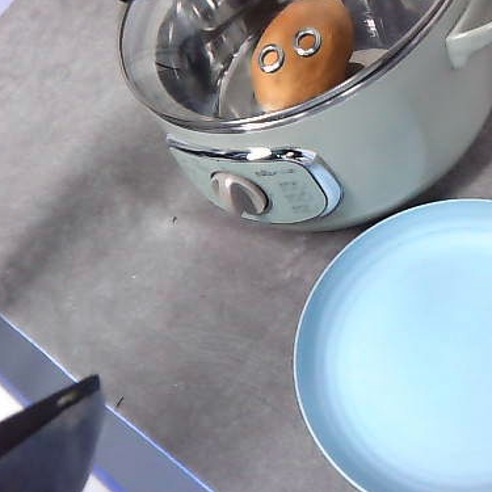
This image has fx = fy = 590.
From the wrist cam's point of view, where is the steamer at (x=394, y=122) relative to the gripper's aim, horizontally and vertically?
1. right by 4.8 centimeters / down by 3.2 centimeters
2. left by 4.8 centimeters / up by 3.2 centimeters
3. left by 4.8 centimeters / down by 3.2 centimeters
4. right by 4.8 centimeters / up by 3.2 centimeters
4
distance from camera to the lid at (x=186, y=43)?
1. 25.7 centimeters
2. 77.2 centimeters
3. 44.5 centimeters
3
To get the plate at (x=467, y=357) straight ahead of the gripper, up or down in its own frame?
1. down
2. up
1
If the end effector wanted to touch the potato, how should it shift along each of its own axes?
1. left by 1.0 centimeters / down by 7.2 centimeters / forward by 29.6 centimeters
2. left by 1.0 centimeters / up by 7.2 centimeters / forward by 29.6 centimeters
2
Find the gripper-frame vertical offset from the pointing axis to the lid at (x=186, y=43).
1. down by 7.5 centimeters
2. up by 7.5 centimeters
2
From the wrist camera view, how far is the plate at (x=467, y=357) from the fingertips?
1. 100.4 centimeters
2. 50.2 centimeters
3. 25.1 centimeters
3
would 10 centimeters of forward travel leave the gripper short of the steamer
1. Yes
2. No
1
